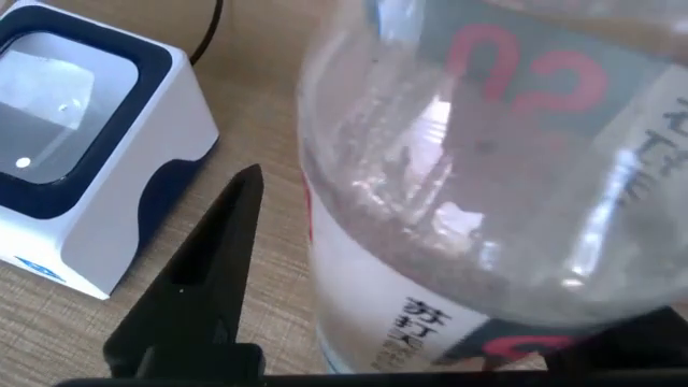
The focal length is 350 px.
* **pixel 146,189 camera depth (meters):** 0.18
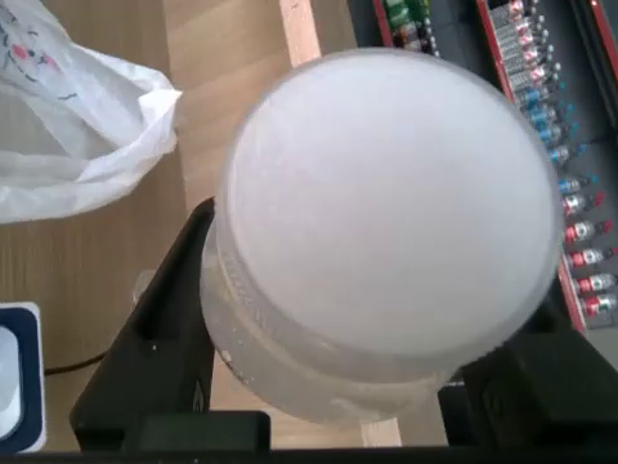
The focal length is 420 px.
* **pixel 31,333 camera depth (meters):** 0.27
